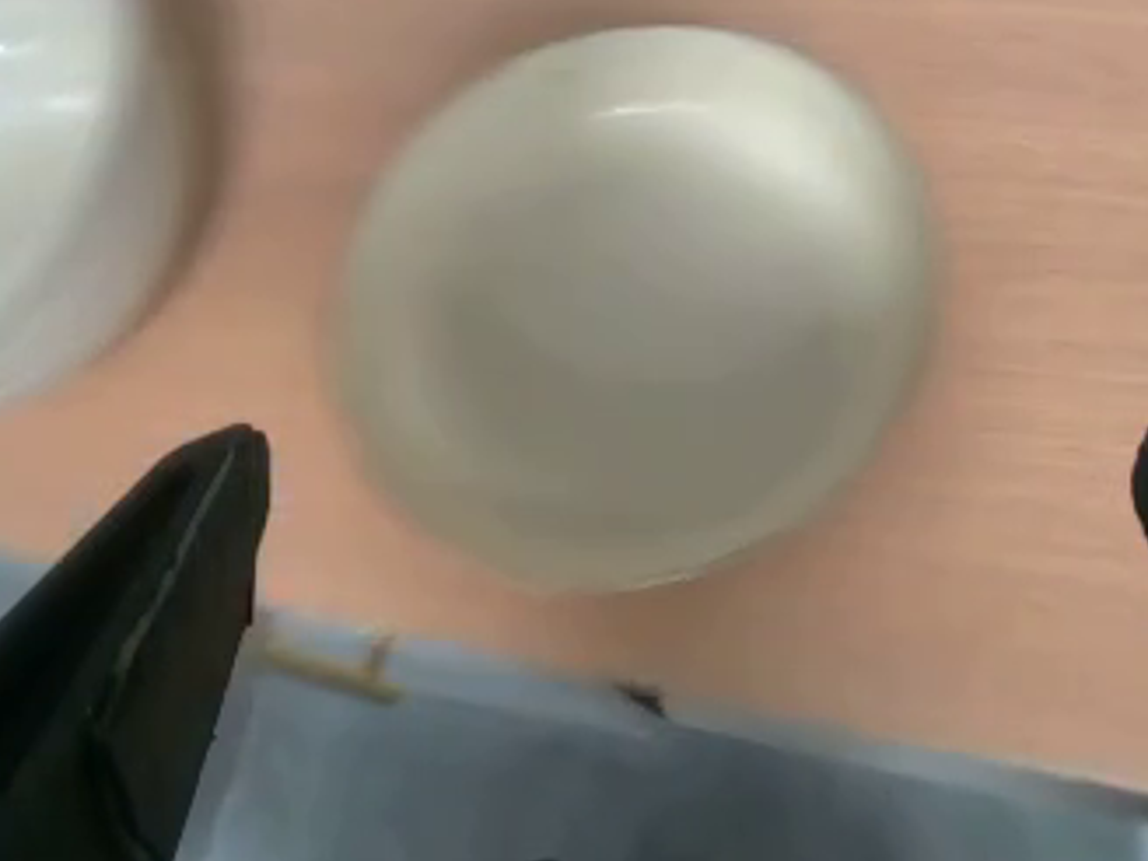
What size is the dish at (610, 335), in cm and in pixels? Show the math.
Actual span ≈ 15.4 cm
Opposite edges: (455, 543), (814, 64)
Span in pixels = √((814 − 455)² + (543 − 64)²) = 599 px
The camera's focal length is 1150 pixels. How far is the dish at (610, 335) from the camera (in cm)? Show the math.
Depth = focal length × actual span ÷ span in pixels = 1150 × 15.4 ÷ 599 = 29.6 cm
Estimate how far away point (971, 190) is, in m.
0.292
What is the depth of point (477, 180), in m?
0.322
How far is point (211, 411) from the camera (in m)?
0.311
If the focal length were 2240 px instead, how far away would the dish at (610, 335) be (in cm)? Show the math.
Depth = focal length × actual span ÷ span in pixels = 2240 × 15.4 ÷ 599 = 57.6 cm
